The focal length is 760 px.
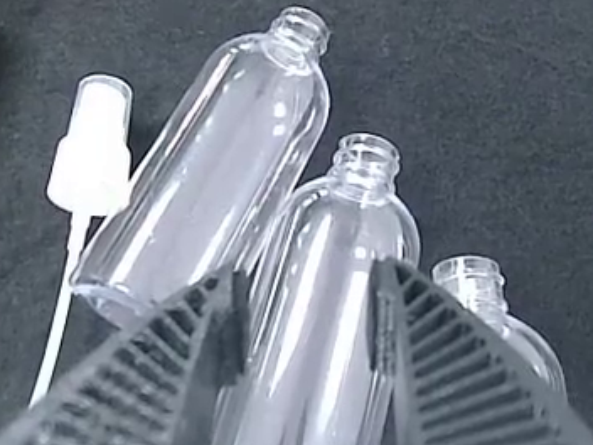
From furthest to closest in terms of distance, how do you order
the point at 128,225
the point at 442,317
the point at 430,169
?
the point at 430,169 > the point at 128,225 > the point at 442,317

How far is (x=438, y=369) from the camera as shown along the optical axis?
106 mm

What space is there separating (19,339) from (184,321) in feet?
0.368

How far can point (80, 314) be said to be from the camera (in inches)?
8.51

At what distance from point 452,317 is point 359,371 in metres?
0.067

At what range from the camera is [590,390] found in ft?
0.665

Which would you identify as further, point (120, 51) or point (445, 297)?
point (120, 51)

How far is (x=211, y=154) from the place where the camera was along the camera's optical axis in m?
0.204

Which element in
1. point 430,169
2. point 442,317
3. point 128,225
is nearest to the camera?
point 442,317

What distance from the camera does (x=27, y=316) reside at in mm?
217

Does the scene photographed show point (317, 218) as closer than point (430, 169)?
Yes

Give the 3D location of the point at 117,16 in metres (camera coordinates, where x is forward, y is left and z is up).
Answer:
(0.251, 0.060, 0.069)

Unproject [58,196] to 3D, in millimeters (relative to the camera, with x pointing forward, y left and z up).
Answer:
(216, 67, 7)

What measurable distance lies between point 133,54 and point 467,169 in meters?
0.112

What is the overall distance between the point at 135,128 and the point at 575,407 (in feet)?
0.483

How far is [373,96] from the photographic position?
236mm

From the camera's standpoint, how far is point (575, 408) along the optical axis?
7.92 inches

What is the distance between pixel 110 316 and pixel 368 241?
0.069 meters

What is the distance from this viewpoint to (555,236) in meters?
0.217

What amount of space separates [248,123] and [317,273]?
0.049m

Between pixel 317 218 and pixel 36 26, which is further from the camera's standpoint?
pixel 36 26

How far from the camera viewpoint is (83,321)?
0.707 feet

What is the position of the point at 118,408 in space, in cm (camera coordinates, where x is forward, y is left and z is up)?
(10.0, 2.2, -2.3)
